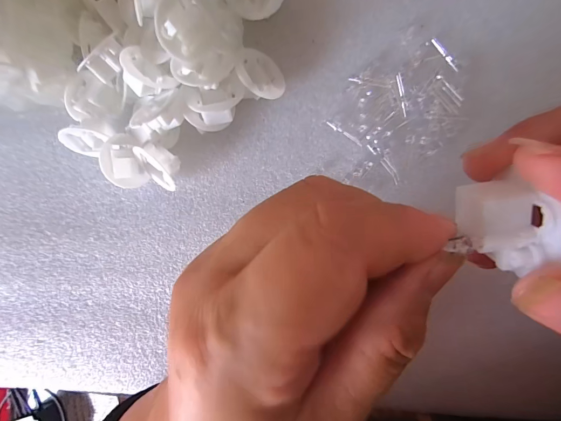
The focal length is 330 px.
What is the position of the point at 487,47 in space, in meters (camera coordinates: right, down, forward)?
(0.115, -0.091, 0.181)

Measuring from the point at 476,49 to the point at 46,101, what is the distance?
0.829ft

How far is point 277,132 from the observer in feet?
0.659

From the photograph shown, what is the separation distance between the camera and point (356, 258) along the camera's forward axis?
0.228 ft

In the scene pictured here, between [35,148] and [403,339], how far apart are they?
10.30 inches

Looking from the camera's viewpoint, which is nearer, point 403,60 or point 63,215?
point 403,60

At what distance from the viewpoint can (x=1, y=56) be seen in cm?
15.8

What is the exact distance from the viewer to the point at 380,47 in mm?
190

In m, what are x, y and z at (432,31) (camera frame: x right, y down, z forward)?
(0.087, -0.102, 0.186)

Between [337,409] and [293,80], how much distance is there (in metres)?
0.173

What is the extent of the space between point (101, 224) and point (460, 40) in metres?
0.251

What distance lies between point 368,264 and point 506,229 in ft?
0.149

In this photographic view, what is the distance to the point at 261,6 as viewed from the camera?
0.594 feet

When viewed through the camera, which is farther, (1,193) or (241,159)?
(1,193)

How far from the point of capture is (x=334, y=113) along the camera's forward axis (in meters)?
0.195

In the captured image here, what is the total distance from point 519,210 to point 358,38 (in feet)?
0.483

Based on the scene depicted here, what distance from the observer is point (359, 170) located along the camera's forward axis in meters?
0.191

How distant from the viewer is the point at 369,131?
0.618 feet

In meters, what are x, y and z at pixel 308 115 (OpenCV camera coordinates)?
(0.017, -0.058, 0.197)

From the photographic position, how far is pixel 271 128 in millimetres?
201

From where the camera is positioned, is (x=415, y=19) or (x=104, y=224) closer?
(x=415, y=19)
